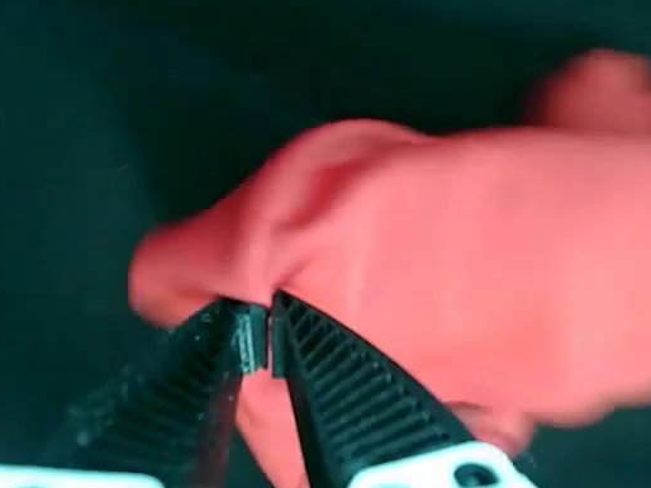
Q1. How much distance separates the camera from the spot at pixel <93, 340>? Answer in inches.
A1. 9.4in

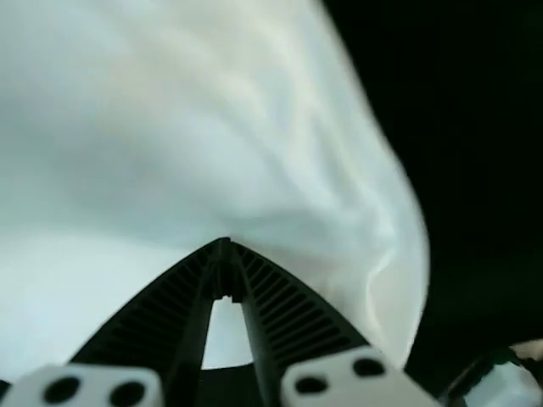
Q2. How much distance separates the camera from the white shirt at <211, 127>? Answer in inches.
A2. 5.7in

